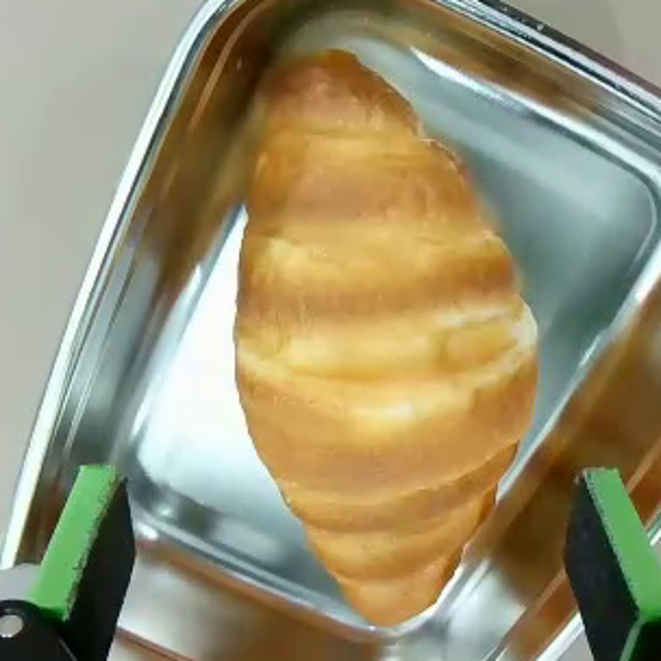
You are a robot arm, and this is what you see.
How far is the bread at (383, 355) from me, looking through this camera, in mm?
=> 155mm
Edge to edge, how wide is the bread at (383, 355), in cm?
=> 6.5cm
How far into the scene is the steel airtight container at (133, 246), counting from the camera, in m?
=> 0.151m
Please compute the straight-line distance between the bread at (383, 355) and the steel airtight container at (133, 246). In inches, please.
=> 2.1in
